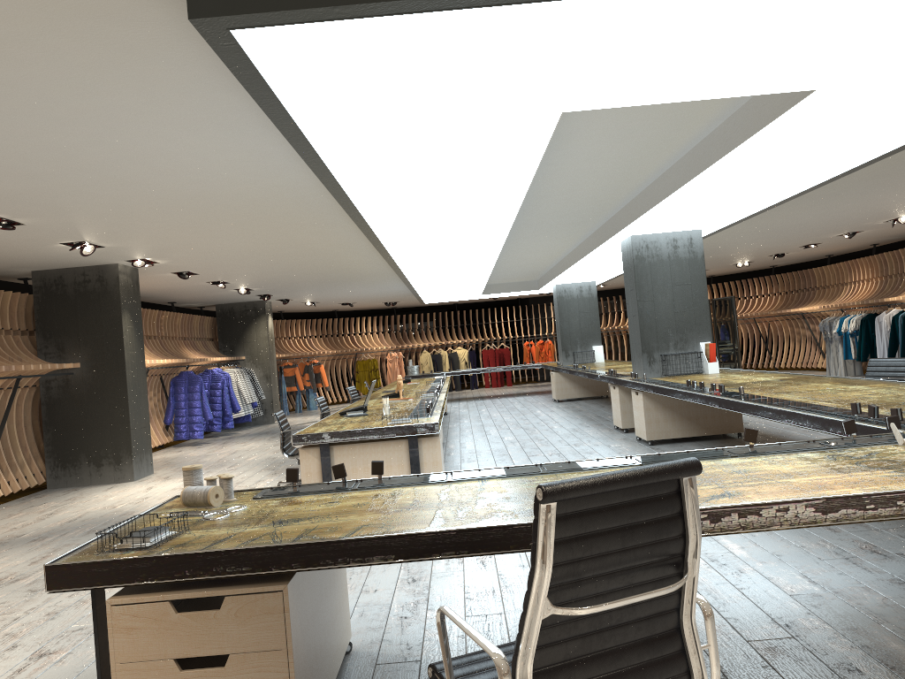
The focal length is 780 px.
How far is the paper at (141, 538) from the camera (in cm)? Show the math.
Opposite edges: (116, 544), (176, 532)
Actual size ≈ 21.0 cm
Size in pixels = sqrt((176 - 116)^2 + (544 - 532)^2) = 61 px
Depth = focal length * actual size / size in pixels = 780 * 21.0 / 61 = 268.5 cm
